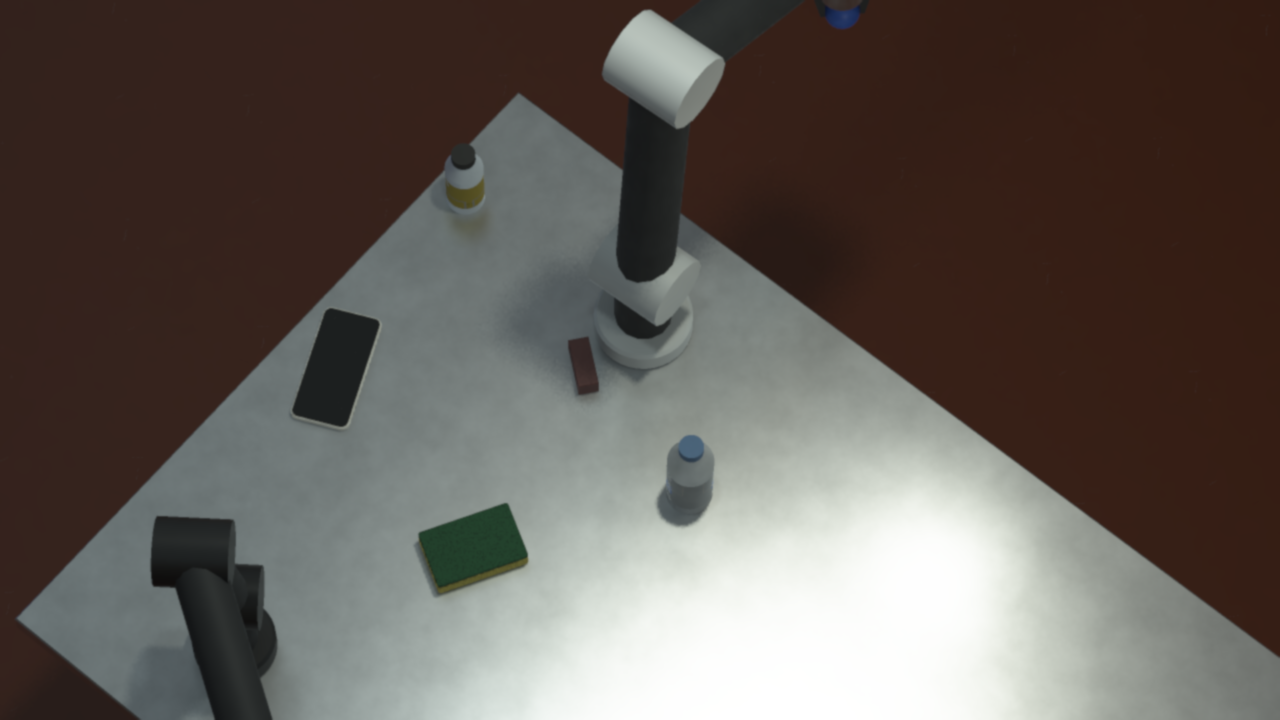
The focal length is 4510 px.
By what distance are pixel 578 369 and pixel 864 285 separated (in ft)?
3.033

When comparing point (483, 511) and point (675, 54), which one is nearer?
point (675, 54)

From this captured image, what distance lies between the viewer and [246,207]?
20.766 feet

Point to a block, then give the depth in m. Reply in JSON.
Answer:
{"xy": [583, 365], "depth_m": 5.457}

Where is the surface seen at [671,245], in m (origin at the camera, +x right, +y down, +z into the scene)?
(0.037, -0.134, 5.270)

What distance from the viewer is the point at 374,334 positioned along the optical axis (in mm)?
5491

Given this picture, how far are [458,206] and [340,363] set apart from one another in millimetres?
251

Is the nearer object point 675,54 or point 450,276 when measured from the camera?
point 675,54

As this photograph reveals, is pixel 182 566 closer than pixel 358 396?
Yes

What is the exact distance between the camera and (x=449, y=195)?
5.543 m

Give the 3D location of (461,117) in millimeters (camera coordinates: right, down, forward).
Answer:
(-253, -344, 6392)

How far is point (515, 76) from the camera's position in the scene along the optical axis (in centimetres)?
642.1

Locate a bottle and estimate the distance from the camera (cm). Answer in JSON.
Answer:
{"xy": [690, 475], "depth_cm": 531.0}

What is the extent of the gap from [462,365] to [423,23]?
109.2 centimetres

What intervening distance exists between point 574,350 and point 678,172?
42.1 cm

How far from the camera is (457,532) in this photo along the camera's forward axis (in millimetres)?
5364

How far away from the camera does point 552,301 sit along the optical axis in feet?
18.112

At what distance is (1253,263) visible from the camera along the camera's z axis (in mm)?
6306

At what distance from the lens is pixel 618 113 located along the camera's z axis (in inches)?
251.86
